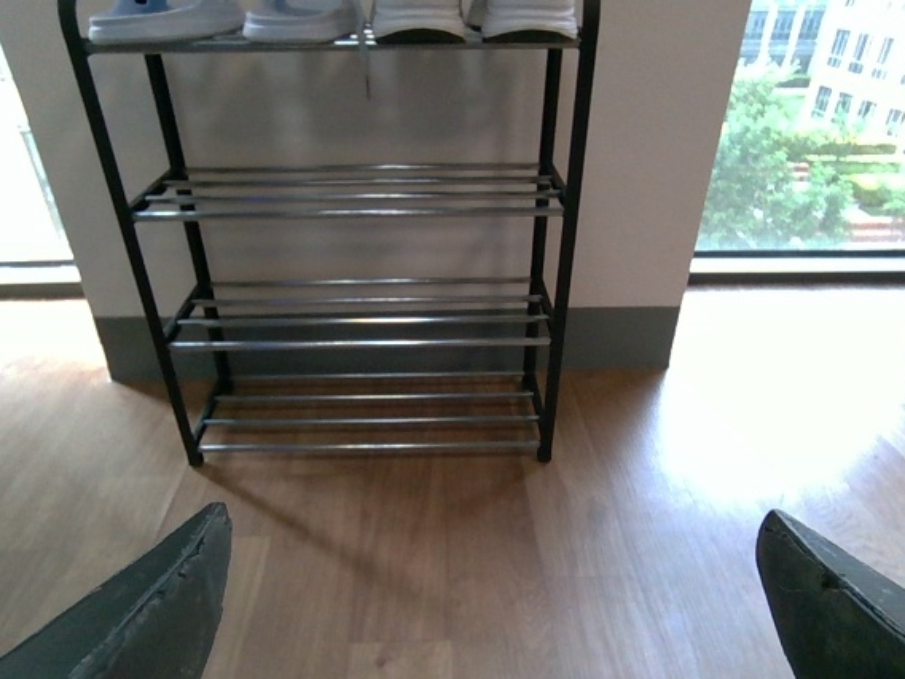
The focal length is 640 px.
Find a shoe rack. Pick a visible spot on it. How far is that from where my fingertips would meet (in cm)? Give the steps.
Where the fingertips would meet: at (493, 526), depth ≈ 10.0 cm
Shoe rack: at (466, 407), depth ≈ 104.4 cm
Ahead = object depth - fingertip depth = 104.4 - 10.0 = 94.4 cm
Right of the fingertips ≈ 2.9 cm
Down from the fingertips ≈ 1.6 cm
Distance = √(ahead² + right² + down²) = √(94.4² + 2.9² + 1.6²) = 94.5 cm
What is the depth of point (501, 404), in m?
1.05
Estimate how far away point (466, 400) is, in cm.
105.8
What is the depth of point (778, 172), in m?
1.36
